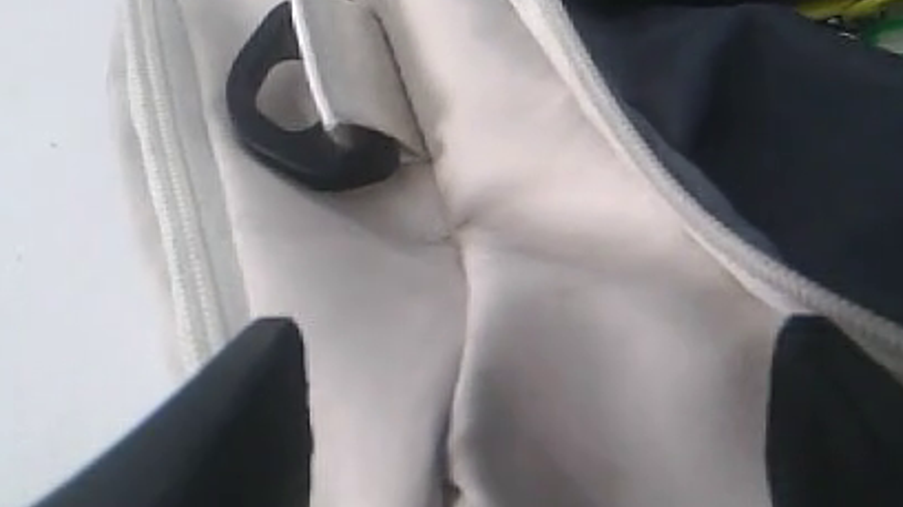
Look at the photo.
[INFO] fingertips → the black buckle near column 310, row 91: 10 cm
